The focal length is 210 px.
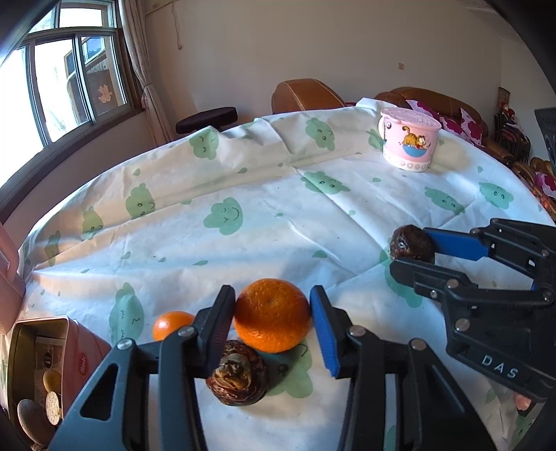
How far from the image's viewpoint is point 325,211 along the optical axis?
0.694 feet

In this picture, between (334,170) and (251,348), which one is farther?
(334,170)

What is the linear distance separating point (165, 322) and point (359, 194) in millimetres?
229

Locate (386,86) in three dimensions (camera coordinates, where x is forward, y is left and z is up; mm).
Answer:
(1794, -1377, 1813)

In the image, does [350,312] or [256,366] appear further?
[350,312]

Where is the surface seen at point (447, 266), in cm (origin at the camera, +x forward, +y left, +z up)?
(14.3, -16.0, -2.6)

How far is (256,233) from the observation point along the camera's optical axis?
0.662ft

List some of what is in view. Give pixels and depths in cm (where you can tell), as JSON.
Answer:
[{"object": "worktop", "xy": [243, 194], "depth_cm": 25.6}, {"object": "dark brown wrinkled fruit", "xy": [237, 376], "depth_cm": 9.3}, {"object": "smaller orange", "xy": [171, 323], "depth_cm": 11.2}, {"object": "open red tin", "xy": [52, 361]}, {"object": "big orange", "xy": [272, 315], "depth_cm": 10.4}]

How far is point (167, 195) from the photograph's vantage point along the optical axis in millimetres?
256

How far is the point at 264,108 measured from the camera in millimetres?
2038

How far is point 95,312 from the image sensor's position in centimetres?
14.7

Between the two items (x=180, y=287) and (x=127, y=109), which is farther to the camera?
(x=127, y=109)

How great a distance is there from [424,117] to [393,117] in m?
0.077

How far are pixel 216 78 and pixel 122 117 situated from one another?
42.03 inches

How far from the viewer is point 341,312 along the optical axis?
3.68 inches

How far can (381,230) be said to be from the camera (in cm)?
18.2

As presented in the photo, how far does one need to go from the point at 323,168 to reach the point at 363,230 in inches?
5.18

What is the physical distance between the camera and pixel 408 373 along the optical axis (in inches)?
2.11
